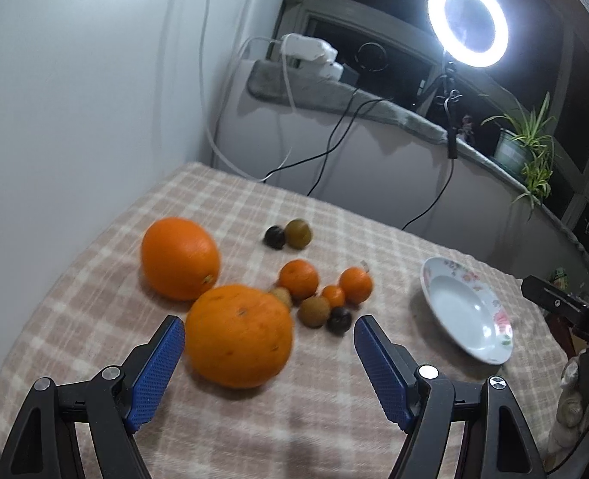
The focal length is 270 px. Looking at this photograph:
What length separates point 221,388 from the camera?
15.9 centimetres

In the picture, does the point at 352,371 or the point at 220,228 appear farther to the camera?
the point at 220,228

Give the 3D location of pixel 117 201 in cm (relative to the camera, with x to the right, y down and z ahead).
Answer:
(-20.1, -4.5, 25.1)

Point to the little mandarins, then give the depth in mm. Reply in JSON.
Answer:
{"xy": [299, 279], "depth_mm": 239}

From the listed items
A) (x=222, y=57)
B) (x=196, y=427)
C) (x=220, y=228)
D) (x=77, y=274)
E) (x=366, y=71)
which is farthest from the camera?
(x=366, y=71)

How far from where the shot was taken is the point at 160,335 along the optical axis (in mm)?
88

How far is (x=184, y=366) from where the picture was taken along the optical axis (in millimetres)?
161

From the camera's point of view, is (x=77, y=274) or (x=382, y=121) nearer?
(x=77, y=274)

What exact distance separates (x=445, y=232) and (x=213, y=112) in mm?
631

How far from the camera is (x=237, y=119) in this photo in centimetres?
52.1

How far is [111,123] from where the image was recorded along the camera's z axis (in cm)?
19.5

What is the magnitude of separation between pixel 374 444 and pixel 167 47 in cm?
44.8

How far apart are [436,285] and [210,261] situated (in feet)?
0.972

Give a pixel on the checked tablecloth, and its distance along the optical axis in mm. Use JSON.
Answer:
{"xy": [232, 435], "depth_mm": 133}

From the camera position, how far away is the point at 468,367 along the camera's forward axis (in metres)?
0.233

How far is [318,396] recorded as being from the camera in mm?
176

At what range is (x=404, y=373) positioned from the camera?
0.242 feet

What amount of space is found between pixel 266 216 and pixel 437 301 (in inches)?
10.25

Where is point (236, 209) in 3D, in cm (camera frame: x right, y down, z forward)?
(-7.7, -4.0, 34.5)
